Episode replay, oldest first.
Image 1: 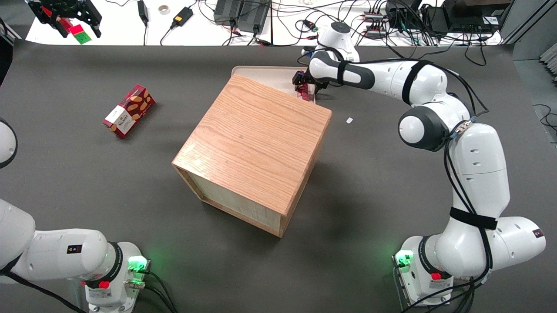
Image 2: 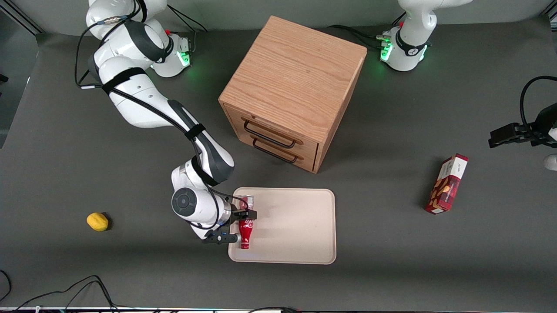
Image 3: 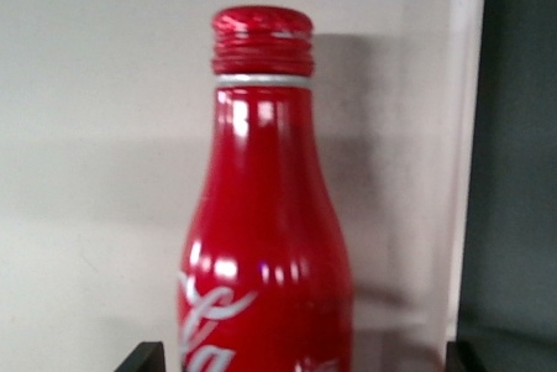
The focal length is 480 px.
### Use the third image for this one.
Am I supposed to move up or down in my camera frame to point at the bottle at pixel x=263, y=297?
up

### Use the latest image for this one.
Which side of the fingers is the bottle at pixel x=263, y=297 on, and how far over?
left by 0.7 centimeters

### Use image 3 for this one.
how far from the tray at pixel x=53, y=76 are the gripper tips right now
around 14.0 centimeters

